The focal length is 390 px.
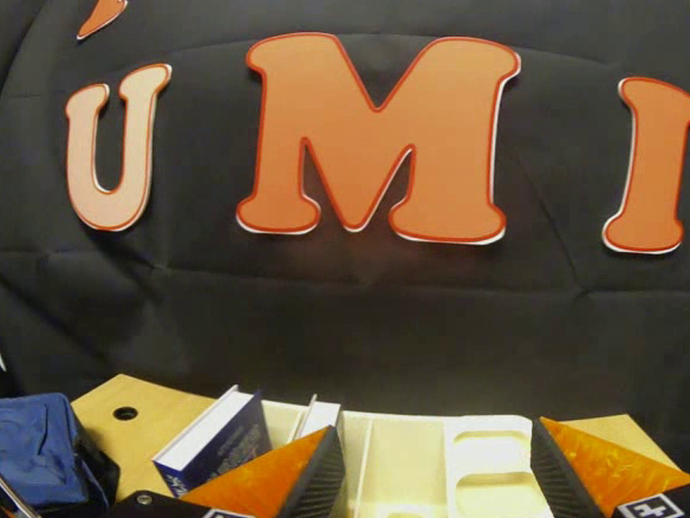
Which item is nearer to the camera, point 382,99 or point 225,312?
point 382,99

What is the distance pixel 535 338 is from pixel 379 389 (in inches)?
10.09

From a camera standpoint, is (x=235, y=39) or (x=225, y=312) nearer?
(x=235, y=39)

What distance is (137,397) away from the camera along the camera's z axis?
654mm

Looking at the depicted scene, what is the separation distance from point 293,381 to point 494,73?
0.59m

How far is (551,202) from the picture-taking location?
42.1cm

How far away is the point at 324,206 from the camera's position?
1.550 feet

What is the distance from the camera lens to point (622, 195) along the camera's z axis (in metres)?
0.40

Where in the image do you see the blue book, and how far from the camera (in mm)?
(217,439), 267 mm

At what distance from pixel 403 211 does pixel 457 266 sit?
0.354 feet

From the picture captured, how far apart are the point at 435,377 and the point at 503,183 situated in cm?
33.7

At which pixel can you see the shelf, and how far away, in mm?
(477,512), 241 mm

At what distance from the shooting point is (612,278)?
16.91 inches

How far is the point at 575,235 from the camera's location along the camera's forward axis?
1.395 feet

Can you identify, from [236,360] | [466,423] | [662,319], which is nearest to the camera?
[466,423]

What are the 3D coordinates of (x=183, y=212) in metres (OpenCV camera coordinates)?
(-0.240, -0.076, 0.518)

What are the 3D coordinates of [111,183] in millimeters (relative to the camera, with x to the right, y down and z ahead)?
(-394, -136, 528)

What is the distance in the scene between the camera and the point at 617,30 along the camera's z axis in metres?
0.34

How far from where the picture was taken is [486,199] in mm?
431

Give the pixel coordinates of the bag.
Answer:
(23, 452)
